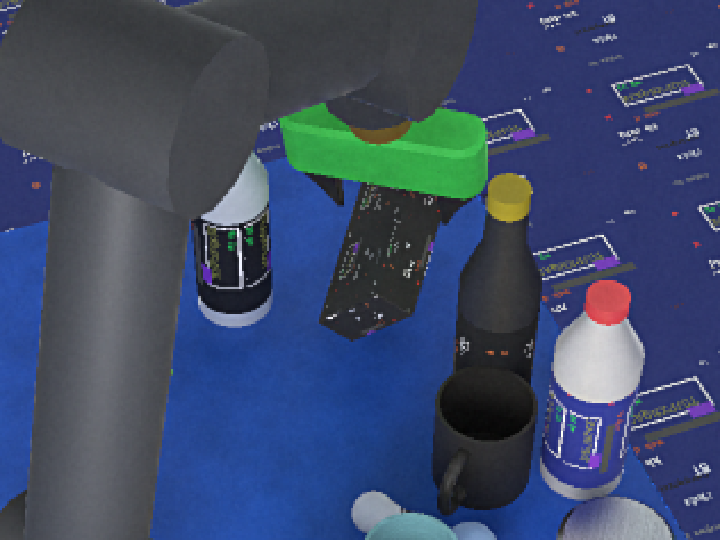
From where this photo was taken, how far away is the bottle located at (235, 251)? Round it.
1.5 m from the camera.
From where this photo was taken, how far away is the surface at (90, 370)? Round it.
1.1 m from the camera.
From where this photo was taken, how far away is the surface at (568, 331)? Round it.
1.3 m from the camera.
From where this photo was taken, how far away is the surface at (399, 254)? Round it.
1.4 m from the camera.
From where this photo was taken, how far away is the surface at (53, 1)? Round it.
1.0 m from the camera.
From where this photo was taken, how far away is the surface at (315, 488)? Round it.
1.4 m from the camera.
